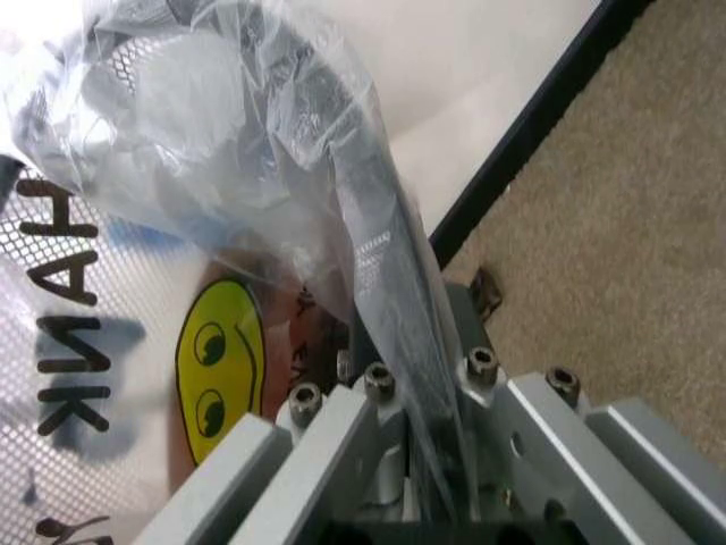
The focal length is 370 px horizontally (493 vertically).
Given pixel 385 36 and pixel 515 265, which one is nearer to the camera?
pixel 385 36

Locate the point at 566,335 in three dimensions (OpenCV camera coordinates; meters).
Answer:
(0.227, 0.049, 0.402)

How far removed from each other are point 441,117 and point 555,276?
0.19m

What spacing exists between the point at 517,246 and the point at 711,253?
0.19m

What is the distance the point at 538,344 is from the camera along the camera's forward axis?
1.393 feet

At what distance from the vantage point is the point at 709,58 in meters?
0.35

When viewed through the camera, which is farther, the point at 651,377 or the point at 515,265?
the point at 515,265

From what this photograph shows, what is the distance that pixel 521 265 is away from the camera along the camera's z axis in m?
0.46

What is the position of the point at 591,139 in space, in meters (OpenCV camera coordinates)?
(0.267, -0.117, 0.420)

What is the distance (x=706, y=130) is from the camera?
33.8 centimetres

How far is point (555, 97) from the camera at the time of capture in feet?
1.43

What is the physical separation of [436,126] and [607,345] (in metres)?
0.25

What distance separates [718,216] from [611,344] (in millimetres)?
118

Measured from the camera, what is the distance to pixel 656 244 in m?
0.35

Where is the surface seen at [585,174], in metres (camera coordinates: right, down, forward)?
(0.259, -0.087, 0.418)

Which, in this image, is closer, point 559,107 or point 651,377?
point 651,377

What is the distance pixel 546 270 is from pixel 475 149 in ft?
0.46

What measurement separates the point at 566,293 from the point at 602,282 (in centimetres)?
3.7

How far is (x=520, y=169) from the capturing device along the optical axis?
485 millimetres

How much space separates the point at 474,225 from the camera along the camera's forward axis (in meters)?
0.53

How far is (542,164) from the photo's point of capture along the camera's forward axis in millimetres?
463
